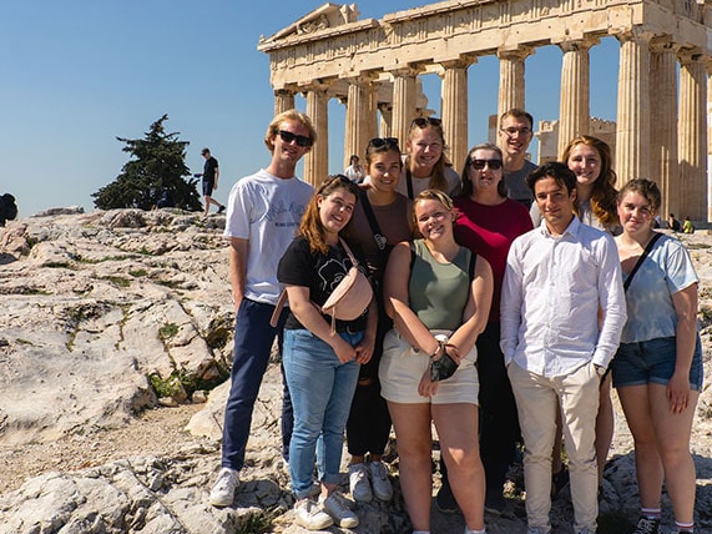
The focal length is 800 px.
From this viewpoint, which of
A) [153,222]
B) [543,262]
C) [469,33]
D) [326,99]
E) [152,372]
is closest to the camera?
[543,262]

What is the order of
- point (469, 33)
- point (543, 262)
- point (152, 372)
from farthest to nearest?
1. point (469, 33)
2. point (152, 372)
3. point (543, 262)

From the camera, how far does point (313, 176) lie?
33.4m

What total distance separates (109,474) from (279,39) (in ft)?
104

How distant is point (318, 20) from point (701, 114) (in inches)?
631

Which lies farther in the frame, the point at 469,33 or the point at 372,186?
the point at 469,33

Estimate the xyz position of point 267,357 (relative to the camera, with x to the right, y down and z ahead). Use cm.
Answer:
(-56, 57, 521)

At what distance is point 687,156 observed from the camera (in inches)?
1008

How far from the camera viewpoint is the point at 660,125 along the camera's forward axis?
2507 centimetres

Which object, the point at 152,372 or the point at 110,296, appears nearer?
the point at 152,372

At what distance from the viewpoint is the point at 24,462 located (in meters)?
6.14

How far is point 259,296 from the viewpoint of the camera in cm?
513

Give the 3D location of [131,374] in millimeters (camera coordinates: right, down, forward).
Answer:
(-2096, 1011, 7820)

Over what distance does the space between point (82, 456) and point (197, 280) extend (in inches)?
207

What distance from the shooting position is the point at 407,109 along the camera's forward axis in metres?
29.7

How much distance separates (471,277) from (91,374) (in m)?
4.53

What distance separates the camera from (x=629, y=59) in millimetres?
22821

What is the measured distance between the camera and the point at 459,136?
27.6 m

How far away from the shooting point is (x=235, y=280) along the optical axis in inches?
203

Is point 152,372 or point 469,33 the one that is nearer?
point 152,372

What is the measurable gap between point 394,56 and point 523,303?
85.5 feet

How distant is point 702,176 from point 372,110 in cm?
1300

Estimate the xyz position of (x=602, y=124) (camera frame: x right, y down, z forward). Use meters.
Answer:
(11.05, -6.40, 35.04)
